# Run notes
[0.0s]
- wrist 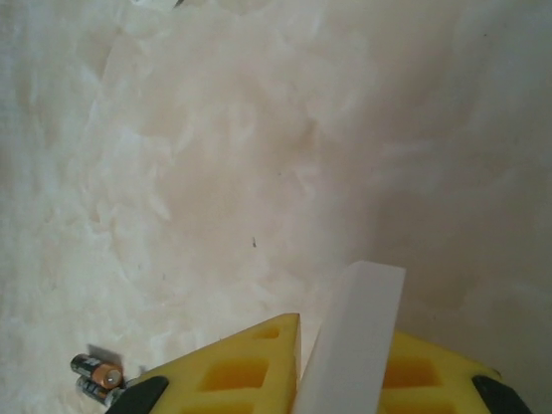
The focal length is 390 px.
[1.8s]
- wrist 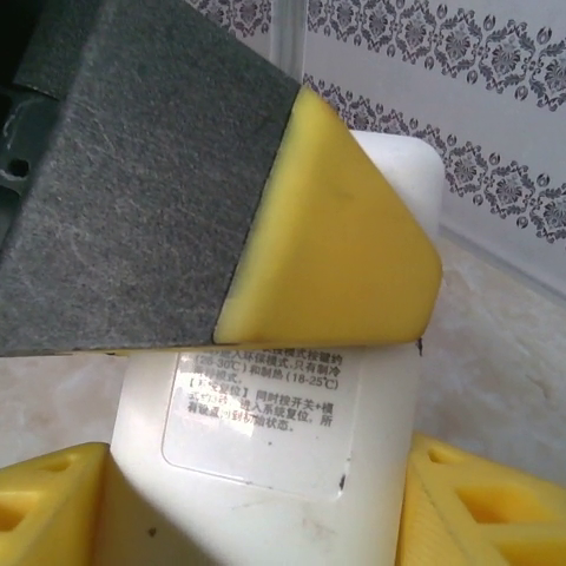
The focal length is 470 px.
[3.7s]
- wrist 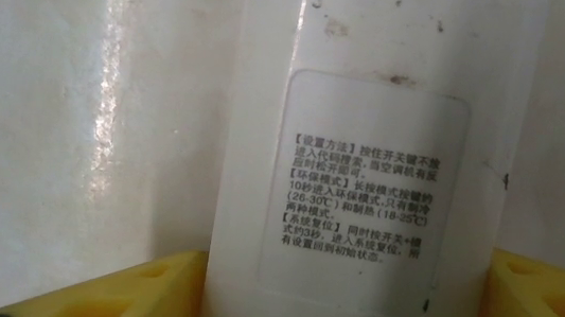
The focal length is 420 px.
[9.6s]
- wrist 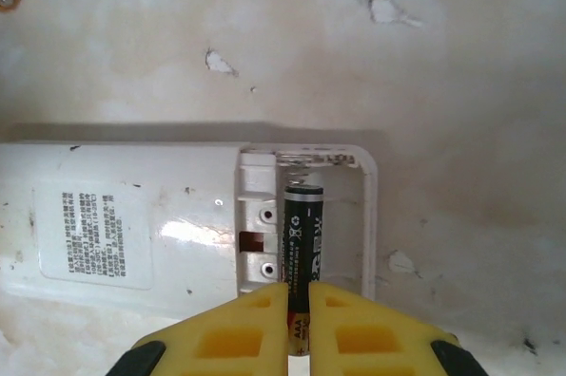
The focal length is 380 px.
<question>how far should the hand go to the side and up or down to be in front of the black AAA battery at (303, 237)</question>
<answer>right by 0.1 centimetres, up by 1.3 centimetres</answer>
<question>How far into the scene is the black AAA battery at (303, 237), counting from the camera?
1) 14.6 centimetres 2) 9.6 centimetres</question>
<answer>2</answer>
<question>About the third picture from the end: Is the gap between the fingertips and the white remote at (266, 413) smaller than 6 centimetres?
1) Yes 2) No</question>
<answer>1</answer>
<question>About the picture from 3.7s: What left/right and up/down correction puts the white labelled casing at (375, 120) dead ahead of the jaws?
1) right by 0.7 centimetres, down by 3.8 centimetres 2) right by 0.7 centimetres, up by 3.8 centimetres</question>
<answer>2</answer>
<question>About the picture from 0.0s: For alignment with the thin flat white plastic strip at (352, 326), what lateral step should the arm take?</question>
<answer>right by 0.5 centimetres</answer>
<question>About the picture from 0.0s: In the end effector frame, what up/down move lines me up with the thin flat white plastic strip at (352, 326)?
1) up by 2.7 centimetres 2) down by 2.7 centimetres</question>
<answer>1</answer>
